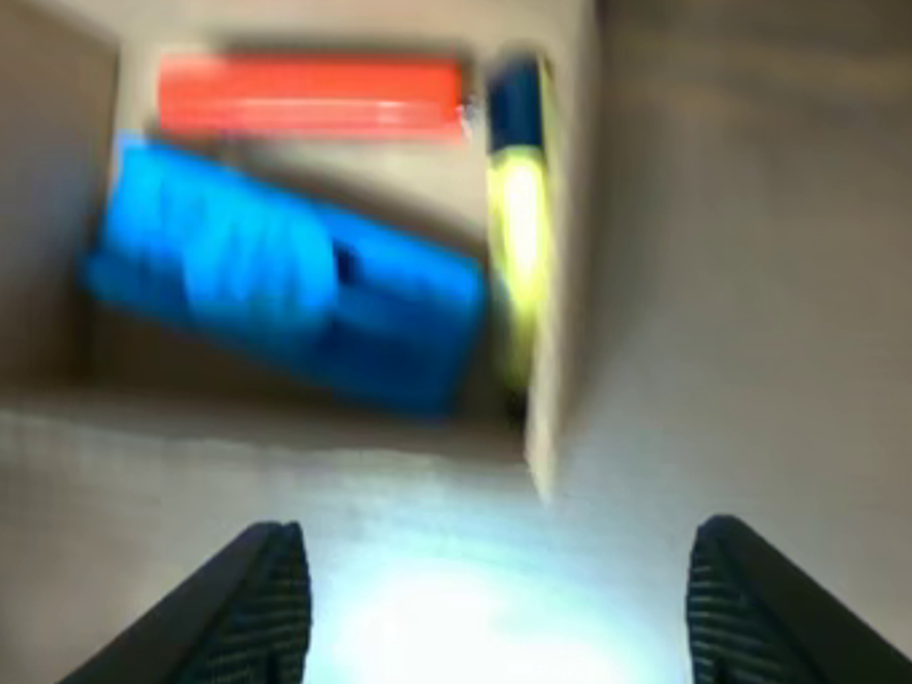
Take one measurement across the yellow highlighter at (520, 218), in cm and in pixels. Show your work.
True size: about 12.1 cm
Opposite edges: (520, 54), (520, 414)
Size in the image = 414 - 54 = 360 px
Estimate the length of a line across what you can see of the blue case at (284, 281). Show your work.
True size: about 5.5 cm
Opposite edges: (257, 356), (314, 203)
Size in the image = sqrt((314 - 257)^2 + (356 - 203)^2) = 163 px
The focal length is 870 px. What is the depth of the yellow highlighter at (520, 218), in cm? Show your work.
Depth = focal length * true size / size in the image = 870 * 12.1 / 360 = 29.2 cm
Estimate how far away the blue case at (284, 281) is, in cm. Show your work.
Depth = focal length * true size / size in the image = 870 * 5.5 / 163 = 29.4 cm
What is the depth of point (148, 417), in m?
0.28
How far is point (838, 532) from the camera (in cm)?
28.9
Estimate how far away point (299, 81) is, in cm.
28.7
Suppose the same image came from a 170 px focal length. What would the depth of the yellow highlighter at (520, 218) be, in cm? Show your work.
Depth = focal length * true size / size in the image = 170 * 12.1 / 360 = 5.7 cm
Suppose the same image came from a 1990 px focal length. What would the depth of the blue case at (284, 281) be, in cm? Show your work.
Depth = focal length * true size / size in the image = 1990 * 5.5 / 163 = 67.1 cm
